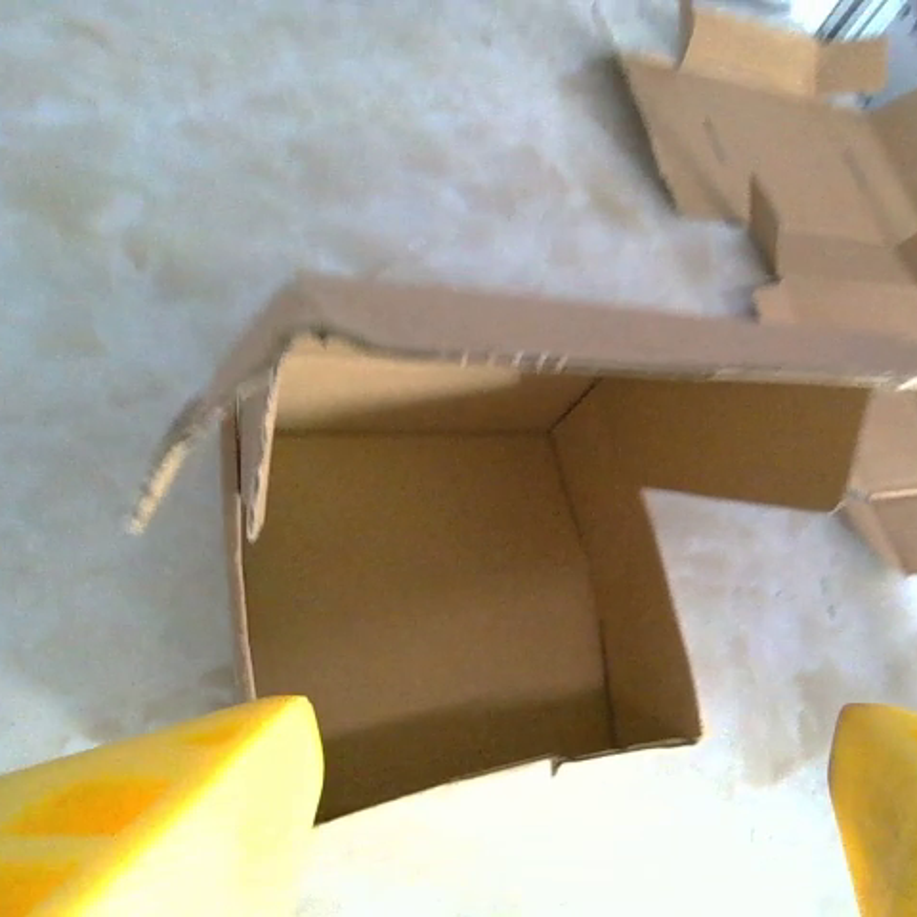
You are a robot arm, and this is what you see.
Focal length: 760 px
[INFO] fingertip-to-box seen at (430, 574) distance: 219 mm
